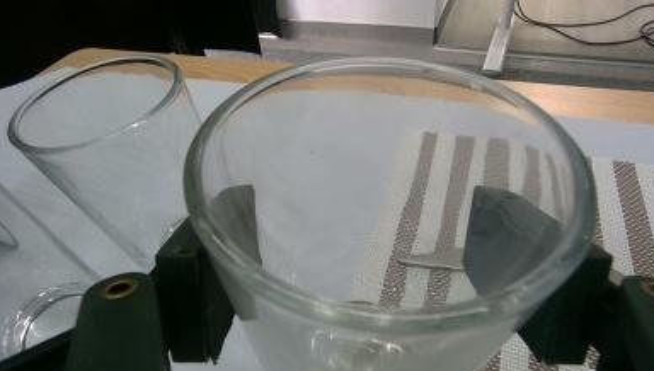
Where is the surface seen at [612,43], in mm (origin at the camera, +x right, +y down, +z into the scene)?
(1119, -558, 1440)

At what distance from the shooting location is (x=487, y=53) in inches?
55.99

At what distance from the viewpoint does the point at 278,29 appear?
1.82m

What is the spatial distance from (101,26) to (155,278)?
1.46 m

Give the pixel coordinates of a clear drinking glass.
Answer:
(353, 157)

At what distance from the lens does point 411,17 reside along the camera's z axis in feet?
5.16

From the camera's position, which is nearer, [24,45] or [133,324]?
[133,324]

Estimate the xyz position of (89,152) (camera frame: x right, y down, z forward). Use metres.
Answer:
(-0.077, -0.011, 0.120)

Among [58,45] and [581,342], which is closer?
[581,342]

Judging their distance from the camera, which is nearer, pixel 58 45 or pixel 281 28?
pixel 58 45

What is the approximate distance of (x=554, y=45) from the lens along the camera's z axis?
58.10 inches

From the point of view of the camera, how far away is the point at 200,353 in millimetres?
73

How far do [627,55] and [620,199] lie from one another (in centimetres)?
159.1

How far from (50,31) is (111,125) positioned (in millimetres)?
1232

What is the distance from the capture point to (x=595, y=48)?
1431 millimetres

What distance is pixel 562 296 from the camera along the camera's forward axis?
0.07m

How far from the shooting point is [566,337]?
72 millimetres

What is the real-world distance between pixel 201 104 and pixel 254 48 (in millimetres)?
1110
